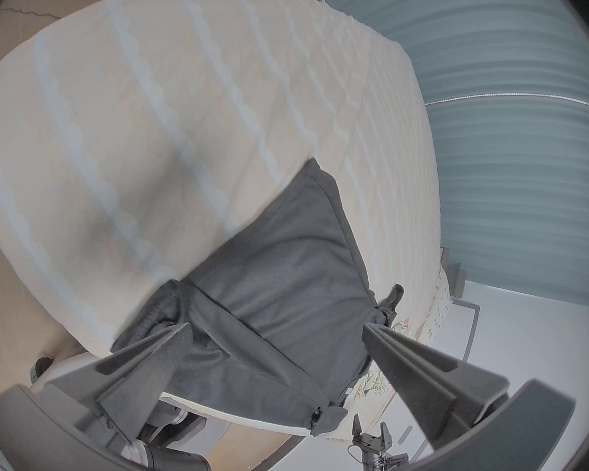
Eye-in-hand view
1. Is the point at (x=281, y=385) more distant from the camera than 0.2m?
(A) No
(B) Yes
(B)
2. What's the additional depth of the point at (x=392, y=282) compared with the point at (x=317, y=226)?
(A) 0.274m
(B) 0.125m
(A)
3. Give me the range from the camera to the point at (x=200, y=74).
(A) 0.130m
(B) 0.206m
(A)
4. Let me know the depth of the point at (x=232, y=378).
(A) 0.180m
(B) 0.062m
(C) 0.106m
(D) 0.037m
(A)
